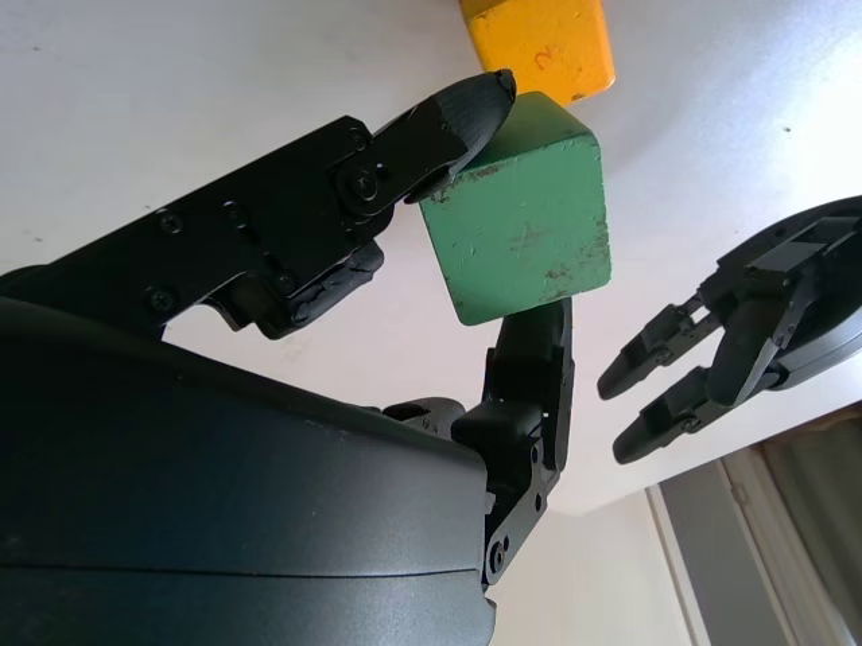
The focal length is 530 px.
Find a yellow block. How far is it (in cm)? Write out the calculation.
Pixel: (540, 43)
Edges: (478, 53), (612, 53)
Size in the image = 612 - 478 = 134 px
True size ~ 5.2 cm
Depth = focal length * true size / size in the image = 530 * 5.2 / 134 = 20.6 cm
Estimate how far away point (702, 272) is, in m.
0.45
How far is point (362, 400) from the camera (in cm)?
59.9
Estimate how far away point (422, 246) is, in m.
0.41
